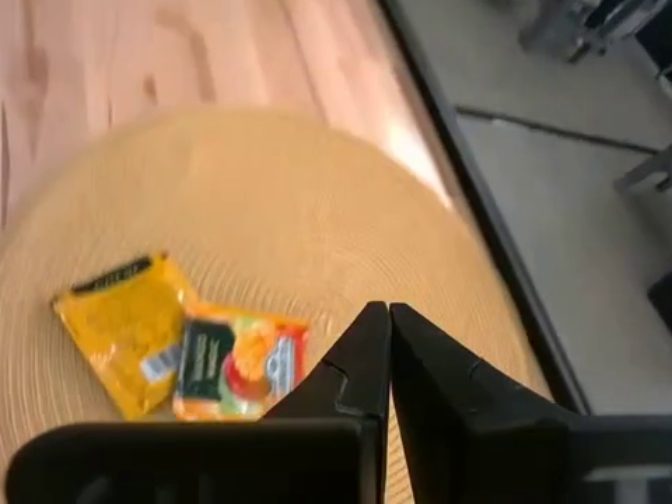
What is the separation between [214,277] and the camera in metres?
0.280

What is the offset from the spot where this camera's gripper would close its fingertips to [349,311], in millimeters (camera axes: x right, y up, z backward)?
(-5, -22, -205)

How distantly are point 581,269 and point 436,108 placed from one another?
1.969 m

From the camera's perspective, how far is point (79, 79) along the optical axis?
0.303 m

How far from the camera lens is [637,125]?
11.204 feet

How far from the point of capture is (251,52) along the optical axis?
1.301ft

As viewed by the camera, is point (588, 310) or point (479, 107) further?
point (479, 107)

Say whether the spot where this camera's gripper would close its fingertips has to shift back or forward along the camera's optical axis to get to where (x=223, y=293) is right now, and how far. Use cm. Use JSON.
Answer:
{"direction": "forward", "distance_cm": 16.9}

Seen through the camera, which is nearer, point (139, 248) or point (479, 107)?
point (139, 248)

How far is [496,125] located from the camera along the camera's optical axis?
2374 millimetres

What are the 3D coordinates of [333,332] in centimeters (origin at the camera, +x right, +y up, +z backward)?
(-0.1, -5.3, -30.0)

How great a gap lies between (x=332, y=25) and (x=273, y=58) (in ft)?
0.348

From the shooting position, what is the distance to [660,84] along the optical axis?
410.7 centimetres

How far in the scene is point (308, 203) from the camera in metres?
0.343

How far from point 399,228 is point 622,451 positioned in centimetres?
34.6

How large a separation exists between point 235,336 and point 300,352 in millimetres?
40

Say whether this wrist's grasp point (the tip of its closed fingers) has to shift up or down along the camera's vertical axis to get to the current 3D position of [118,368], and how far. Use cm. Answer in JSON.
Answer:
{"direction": "down", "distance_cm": 3.8}

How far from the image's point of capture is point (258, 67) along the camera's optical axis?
39.2cm

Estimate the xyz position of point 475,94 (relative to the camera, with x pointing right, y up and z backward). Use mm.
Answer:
(753, 850, -2427)

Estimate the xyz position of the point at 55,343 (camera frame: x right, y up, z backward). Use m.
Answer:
(-0.135, -0.044, -0.224)

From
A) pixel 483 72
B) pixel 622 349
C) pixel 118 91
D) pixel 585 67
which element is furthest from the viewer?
pixel 585 67

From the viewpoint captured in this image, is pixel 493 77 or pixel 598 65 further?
pixel 598 65

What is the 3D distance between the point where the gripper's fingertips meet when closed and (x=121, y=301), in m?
0.181

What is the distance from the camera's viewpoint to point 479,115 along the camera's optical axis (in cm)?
236.5

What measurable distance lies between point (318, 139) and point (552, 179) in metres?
2.336

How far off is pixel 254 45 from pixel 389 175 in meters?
0.165

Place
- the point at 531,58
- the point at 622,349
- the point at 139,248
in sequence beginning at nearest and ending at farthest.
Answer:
the point at 139,248, the point at 622,349, the point at 531,58
